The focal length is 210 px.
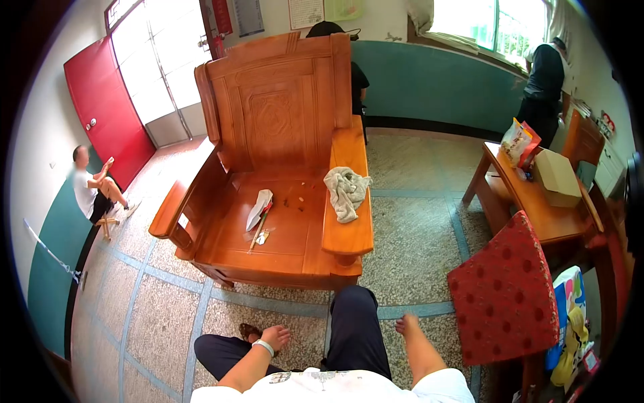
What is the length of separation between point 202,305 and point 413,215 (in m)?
1.43

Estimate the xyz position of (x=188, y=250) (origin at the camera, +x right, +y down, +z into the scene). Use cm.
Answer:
(-59.0, 20.0, 72.8)

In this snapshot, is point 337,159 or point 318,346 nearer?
point 337,159

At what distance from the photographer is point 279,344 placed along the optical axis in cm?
52.4

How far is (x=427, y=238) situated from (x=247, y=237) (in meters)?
1.00

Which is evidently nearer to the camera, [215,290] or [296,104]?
[296,104]

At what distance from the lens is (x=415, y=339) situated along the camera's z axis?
1.409 ft

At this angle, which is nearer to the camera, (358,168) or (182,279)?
(358,168)

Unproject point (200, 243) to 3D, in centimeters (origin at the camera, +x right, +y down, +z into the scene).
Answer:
(-55.4, 17.2, 77.8)

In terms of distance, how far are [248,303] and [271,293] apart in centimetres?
14.8

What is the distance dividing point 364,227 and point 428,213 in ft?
3.04

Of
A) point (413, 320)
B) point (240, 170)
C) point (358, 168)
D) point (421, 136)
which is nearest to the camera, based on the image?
point (413, 320)

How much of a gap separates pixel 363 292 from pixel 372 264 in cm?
51.5

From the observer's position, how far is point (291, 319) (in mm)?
913

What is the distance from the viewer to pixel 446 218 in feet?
3.93

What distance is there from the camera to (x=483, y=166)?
0.99 m

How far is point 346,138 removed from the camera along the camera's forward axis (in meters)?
0.78

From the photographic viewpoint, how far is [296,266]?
0.69 m

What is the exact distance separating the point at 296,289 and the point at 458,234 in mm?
1038

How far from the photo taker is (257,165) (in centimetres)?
100.6

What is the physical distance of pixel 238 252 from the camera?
746 mm

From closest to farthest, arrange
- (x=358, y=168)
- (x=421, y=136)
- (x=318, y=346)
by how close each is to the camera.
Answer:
(x=358, y=168) < (x=318, y=346) < (x=421, y=136)

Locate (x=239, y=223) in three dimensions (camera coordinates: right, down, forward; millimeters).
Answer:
(-382, 83, 852)
